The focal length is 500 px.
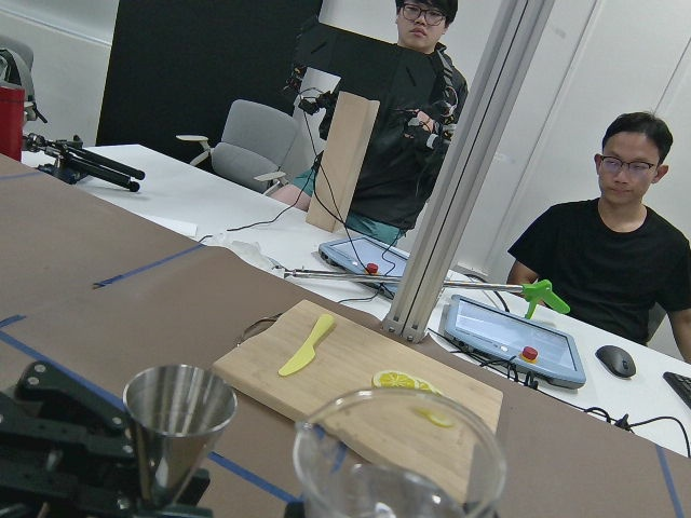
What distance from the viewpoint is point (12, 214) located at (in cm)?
82.2

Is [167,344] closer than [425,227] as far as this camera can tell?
Yes

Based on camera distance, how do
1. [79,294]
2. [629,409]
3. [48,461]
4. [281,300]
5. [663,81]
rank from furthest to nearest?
[663,81]
[629,409]
[281,300]
[79,294]
[48,461]

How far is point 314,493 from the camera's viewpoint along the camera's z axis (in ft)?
0.677

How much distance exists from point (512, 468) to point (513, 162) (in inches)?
84.23

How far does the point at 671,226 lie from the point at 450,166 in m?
1.255

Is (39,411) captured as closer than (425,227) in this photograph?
Yes

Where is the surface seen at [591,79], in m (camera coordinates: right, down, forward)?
(1.123, -0.820, 2.292)

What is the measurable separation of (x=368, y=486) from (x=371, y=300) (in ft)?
2.981

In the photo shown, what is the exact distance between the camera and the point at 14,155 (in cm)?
113.8

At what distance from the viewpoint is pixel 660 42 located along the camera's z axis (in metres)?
2.170

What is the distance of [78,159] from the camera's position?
4.078 ft

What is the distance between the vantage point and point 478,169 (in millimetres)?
691

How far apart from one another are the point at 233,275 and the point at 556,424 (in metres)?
0.544

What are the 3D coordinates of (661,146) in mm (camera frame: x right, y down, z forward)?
(907, -321, 1437)

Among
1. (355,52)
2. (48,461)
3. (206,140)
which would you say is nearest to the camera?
(48,461)

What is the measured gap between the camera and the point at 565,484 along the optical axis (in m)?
0.593

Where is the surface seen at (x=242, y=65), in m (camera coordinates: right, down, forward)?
(-0.558, -1.027, 2.667)

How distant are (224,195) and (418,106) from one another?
2.089 ft

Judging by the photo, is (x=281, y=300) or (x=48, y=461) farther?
(x=281, y=300)

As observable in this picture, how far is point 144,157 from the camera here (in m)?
1.655

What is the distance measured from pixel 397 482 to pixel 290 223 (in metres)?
1.262

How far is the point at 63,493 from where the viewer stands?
0.699 feet
